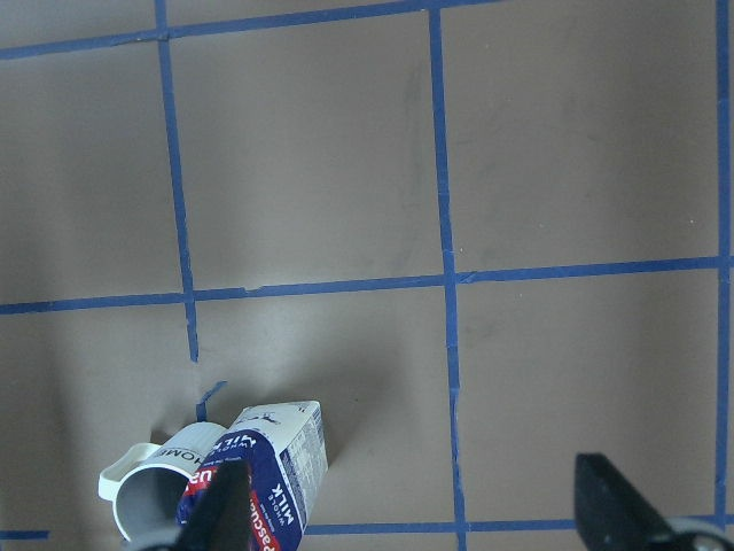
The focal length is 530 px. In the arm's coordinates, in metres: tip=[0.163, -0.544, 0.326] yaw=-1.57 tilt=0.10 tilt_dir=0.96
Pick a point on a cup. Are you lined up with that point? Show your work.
Cup: pixel (143, 484)
Spot straight below the gripper: (414, 319)
Gap right in the image ≈ -0.239 m
Gap up in the image ≈ -0.139 m
Image right, in the arm's axes = (cos(yaw), sin(yaw)) = (cos(-1.57), sin(-1.57)) = (0.001, -1.000)
Image up, in the arm's axes = (-sin(yaw), cos(yaw)) = (1.000, 0.001)
Move = gap right * image right + gap up * image up = -0.239 * (0.001, -1.000) + (-0.139) * (1.000, 0.001) = (-0.139, 0.239) m
Goal = tip + move = (0.163, -0.544) + (-0.139, 0.239) = (0.024, -0.305) m
Length of the move = sqrt((-0.139)^2 + 0.239^2) = 0.276 m
Lined up (within 0.02 m)? 0.276 >= 0.02, so no
